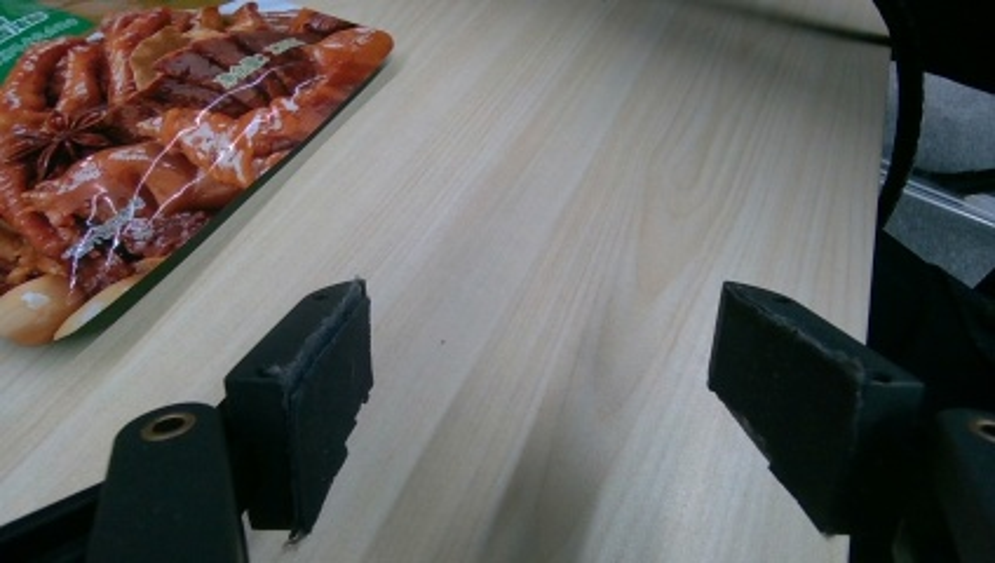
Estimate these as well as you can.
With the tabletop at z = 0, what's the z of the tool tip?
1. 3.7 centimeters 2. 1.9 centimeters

1

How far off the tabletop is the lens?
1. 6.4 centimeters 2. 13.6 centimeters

2

